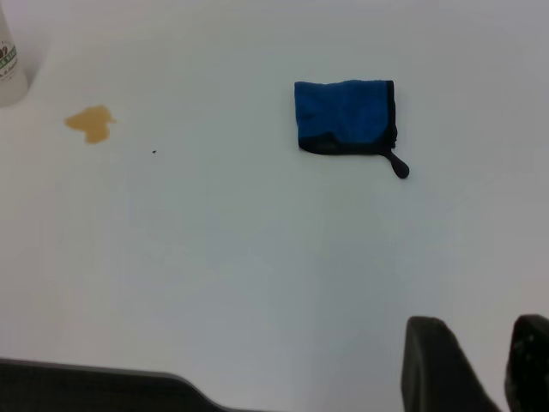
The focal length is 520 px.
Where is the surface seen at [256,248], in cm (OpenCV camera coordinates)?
(-1.4, 3.9, 52.8)

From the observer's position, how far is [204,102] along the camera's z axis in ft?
2.061

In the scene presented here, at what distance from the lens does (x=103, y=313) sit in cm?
49.3

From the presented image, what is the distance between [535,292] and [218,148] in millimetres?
357

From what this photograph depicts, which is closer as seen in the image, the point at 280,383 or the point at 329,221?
the point at 280,383

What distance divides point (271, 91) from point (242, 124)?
62mm

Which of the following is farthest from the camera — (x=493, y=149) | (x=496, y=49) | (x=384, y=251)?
(x=496, y=49)

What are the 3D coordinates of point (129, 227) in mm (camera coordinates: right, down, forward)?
(-146, 17, 541)

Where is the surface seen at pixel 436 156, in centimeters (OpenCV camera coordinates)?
(18.6, -6.0, 58.7)

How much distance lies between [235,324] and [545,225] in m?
0.334

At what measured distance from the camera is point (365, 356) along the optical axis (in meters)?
0.472

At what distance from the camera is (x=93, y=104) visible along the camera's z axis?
2.056ft

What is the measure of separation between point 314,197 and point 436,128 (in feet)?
0.567

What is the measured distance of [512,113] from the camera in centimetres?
61.9

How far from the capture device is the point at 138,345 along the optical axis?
478 mm

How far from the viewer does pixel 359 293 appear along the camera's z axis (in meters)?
0.502

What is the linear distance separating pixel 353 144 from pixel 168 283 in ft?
0.829

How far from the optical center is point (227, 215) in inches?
21.56

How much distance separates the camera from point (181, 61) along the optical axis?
66.3 cm

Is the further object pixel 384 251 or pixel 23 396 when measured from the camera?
pixel 384 251

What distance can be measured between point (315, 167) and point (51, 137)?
302 mm

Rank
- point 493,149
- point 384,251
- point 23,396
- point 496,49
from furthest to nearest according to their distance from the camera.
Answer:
1. point 496,49
2. point 493,149
3. point 384,251
4. point 23,396
